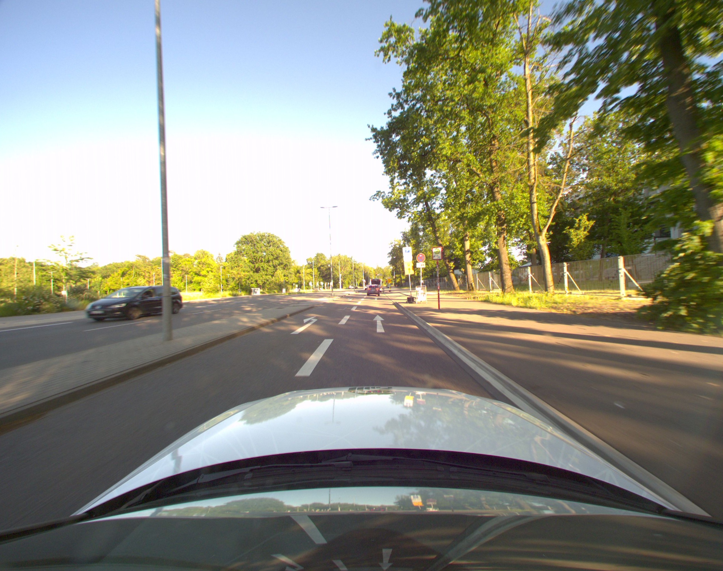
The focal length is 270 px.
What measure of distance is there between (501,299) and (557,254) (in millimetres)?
27618

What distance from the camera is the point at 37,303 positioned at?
1916cm

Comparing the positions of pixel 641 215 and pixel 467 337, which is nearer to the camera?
pixel 467 337

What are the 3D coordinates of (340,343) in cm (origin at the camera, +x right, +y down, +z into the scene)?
(-65, 148, 681)

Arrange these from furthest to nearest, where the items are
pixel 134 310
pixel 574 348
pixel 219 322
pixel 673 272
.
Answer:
pixel 134 310
pixel 219 322
pixel 673 272
pixel 574 348

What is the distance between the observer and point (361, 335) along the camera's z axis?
7873 mm

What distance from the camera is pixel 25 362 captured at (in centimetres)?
498

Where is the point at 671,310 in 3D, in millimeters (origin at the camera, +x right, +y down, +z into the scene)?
(6779, 590, 6015)

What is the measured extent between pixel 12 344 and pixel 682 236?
56.6 ft

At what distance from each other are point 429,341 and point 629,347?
372 cm

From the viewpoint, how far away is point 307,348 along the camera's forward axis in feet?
20.9

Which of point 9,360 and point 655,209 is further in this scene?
point 655,209

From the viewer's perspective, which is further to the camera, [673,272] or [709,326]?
[673,272]

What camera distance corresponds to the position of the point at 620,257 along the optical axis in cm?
1211

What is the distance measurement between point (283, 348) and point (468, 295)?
63.3 ft

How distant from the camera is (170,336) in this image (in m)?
7.11

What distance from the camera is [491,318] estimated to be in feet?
30.1

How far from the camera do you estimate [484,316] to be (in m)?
9.72

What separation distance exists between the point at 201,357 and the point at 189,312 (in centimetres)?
1249

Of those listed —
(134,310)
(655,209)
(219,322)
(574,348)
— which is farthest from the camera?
(134,310)

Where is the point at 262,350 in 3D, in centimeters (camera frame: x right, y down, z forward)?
(-239, 152, 622)

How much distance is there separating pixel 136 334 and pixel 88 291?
23960 millimetres

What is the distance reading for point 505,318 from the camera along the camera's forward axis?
913 centimetres
